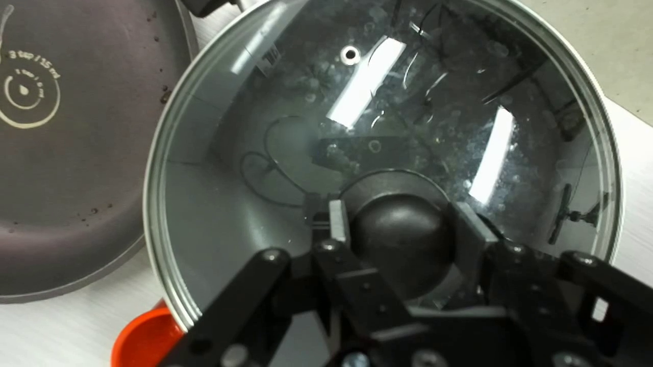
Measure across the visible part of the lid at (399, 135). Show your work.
Actual span ~ 23.8 cm
Endpoints: (148, 177), (601, 102)
Span in the image = sqrt((601 - 148)**2 + (177 - 102)**2) = 459 px
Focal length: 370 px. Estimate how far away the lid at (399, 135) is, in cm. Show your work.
Distance = focal length * actual span / span in the image = 370 * 23.8 / 459 = 19.2 cm
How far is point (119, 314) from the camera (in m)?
0.333
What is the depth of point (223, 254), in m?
0.208
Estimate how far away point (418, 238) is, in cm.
15.0
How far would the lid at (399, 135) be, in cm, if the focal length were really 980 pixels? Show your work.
Distance = focal length * actual span / span in the image = 980 * 23.8 / 459 = 50.8 cm
